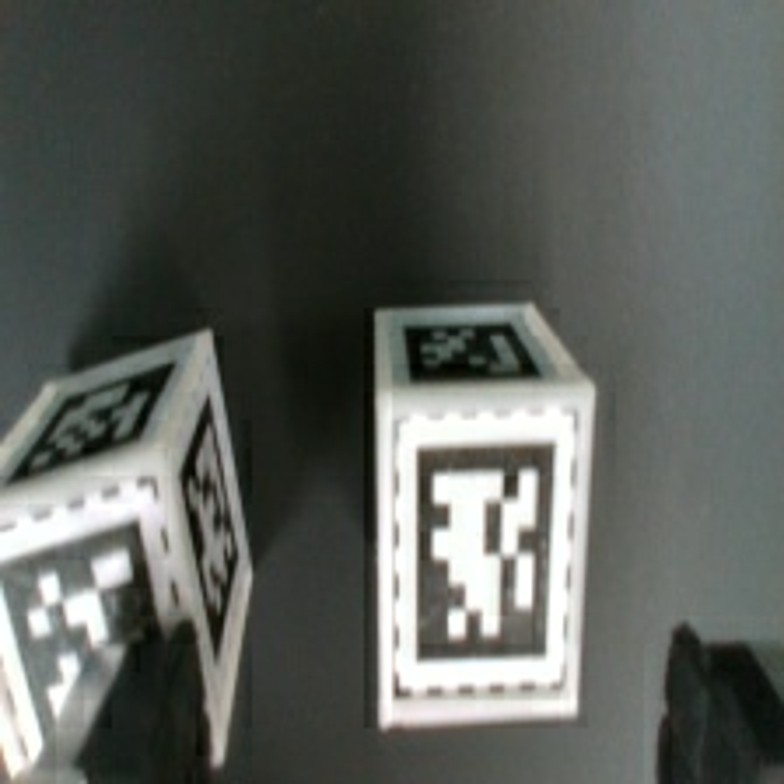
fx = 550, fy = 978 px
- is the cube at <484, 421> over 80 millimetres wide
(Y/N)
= N
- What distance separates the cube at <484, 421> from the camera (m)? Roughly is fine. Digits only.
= 0.08
